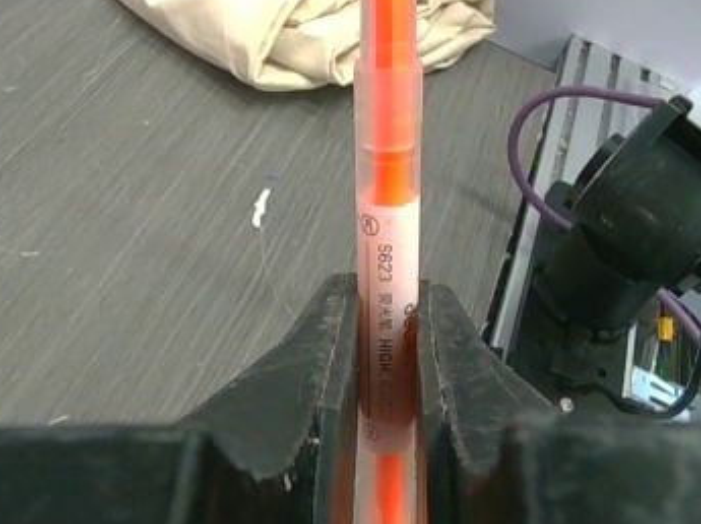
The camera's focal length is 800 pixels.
- Between the surface at x=305, y=338 and the surface at x=110, y=263, which is at greater depth?
(A) the surface at x=305, y=338
(B) the surface at x=110, y=263
- B
- Estimate the true distance between the surface at x=196, y=149 and the surface at x=462, y=155.
(A) 31.0 cm
(B) 18.8 cm
- B
- If you measured straight from the surface at x=443, y=267 to the surface at x=110, y=263 with a ruler, what would you get?
(A) 36.0 cm
(B) 19.6 cm
- B
- Please tell me the depth of the surface at x=104, y=66 as seen from the camera.
(A) 113.2 cm
(B) 51.7 cm
(C) 23.7 cm
- B
- How far away does the surface at x=462, y=155 sit from the point where this was shot?
(A) 56.4 cm
(B) 101.5 cm
- A
- please estimate depth for the surface at x=443, y=267
(A) 25.7 cm
(B) 13.3 cm
(C) 6.9 cm
(D) 49.5 cm
- D
